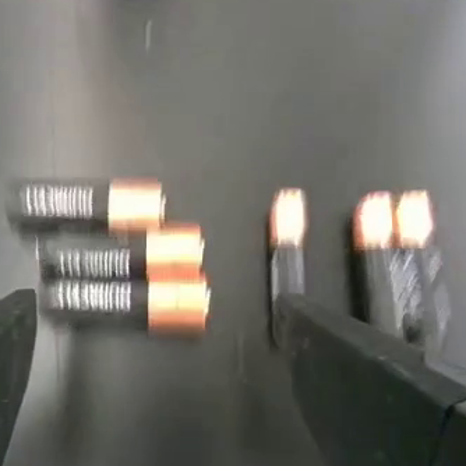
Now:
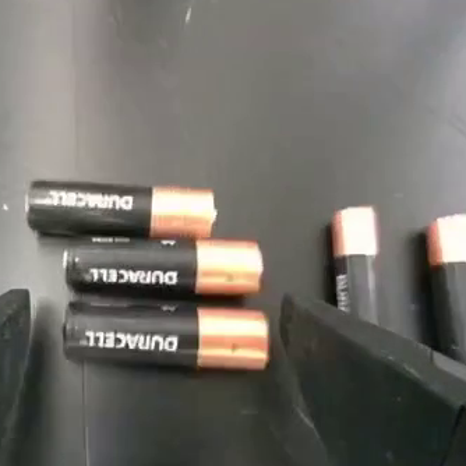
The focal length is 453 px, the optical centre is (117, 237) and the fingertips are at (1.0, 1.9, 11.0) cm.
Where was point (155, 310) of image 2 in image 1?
[113, 292]
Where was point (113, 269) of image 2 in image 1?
[77, 260]
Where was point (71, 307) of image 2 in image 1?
[46, 291]
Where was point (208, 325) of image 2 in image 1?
[157, 304]
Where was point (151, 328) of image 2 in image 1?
[111, 307]
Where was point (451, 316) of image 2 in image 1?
[371, 289]
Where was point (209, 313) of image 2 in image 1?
[158, 293]
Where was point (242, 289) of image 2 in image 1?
[186, 269]
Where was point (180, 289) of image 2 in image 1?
[133, 274]
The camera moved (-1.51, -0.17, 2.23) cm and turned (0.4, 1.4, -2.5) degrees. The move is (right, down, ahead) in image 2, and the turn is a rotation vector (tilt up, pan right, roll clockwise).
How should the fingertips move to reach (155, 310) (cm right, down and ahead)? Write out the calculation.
Match in image 1: (113, 292)
Lens distortion: small
Corrected for the turn = (113, 292) rotated by (-0.4, -1.4, 2.5) degrees = (99, 295)
Parallax in x = 99 − 155 = -56 px
Pixels from centre = 99 − 117 = -18 px
Depth = (focal length × move right − pixels from centre × move ahead) / parallax = (453 × (-1.51) − (-18) × 2.23) / (-56) = (-684.03 − (-40.14)) / (-56) = -643.89 / (-56) = 11.5 cm
Right of the camera = (x − centre x) × depth / focal length = (155 − 117) × 11.5 / 453 = 1.0 cm
Down from the camera = (y − centre y) × depth / focal length = (310 − 237) × 11.5 / 453 = 1.9 cm
From the fingertips = (right, down, depth) − fingertips = (1.0, 1.9, 11.5) − (1.0, 1.9, 11.0) = (0.0, 0.0, 0.5) cm
Would the fingertips close on that exact spot? maybe
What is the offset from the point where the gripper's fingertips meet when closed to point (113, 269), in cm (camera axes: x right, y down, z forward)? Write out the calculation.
Match in image 1: (77, 260)
Lens distortion: small
Corrected for the turn = (77, 260) rotated by (-0.4, -1.4, 2.5) degrees = (65, 261)
Parallax in x = 65 − 113 = -48 px
Pixels from centre = 65 − 117 = -52 px
Depth = (focal length × move right − pixels from centre × move ahead) / parallax = (453 × (-1.51) − (-52) × 2.23) / (-48) = (-684.03 − (-115.96)) / (-48) = -568.07 / (-48) = 11.8 cm
Right of the camera = (x − centre x) × depth / focal length = (113 − 117) × 11.8 / 453 = -0.1 cm
Down from the camera = (y − centre y) × depth / focal length = (269 − 237) × 11.8 / 453 = 0.8 cm
From the fingertips = (right, down, depth) − fingertips = (-0.1, 0.8, 11.8) − (1.0, 1.9, 11.0) = (-1.1, -1.1, 0.8) cm
Would the fingertips close on that exact spot? maybe
